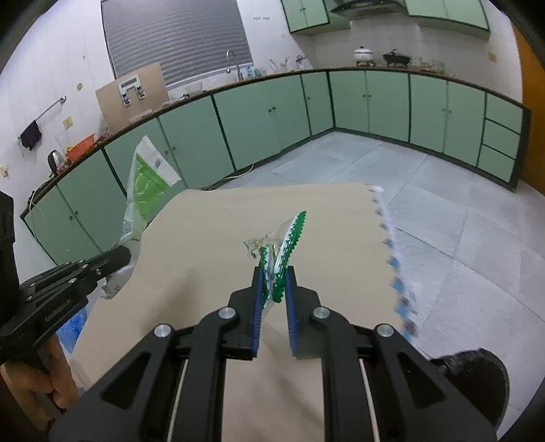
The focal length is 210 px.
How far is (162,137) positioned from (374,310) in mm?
1500

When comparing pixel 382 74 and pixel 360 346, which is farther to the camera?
pixel 382 74

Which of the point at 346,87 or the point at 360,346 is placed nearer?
the point at 360,346

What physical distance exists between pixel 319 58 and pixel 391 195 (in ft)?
7.51

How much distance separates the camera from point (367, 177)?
4.445ft

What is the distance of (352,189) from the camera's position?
0.41 metres

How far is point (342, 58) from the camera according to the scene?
6.266 ft

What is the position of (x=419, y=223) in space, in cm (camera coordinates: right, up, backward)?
(77.4, -0.6, -92.7)

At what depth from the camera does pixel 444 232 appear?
2.739 ft

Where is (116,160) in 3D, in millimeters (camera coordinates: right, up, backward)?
(-1051, 413, -1054)

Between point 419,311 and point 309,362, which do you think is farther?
point 419,311

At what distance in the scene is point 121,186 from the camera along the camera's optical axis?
45.28 inches

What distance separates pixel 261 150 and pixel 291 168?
316mm

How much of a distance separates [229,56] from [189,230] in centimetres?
207.3

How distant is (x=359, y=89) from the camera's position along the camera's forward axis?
163.9cm

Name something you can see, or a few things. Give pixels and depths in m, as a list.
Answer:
- small crumpled green-and-white wrapper [280, 243]: 0.133 m
- table [211, 238]: 0.393 m
- grey tiled floor [425, 211]: 0.981 m

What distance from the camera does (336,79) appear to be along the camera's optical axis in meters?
1.76

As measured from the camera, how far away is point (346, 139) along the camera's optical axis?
1958 mm
